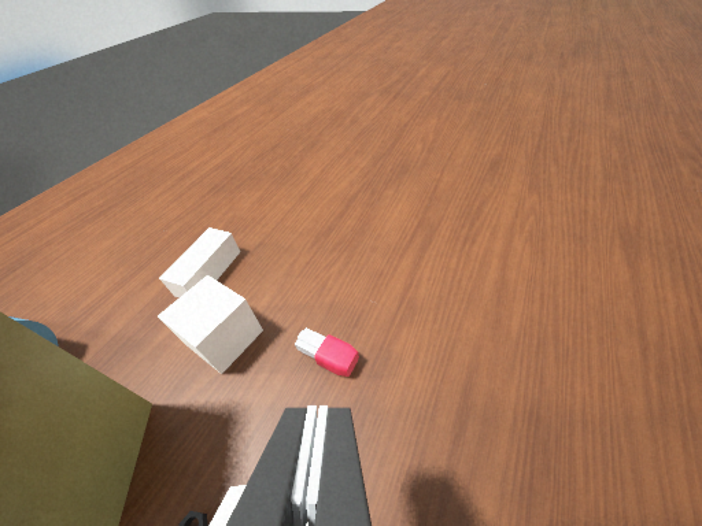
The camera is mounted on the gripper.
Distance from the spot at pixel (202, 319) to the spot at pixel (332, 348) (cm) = 7.1
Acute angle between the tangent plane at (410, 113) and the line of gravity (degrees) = 90
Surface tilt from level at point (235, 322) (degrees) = 90
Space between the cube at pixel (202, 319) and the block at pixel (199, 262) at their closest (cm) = 2.1
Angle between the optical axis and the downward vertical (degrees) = 42
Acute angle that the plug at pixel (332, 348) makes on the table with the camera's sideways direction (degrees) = 29
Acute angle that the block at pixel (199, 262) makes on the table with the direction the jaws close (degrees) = 69
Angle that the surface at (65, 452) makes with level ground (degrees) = 90
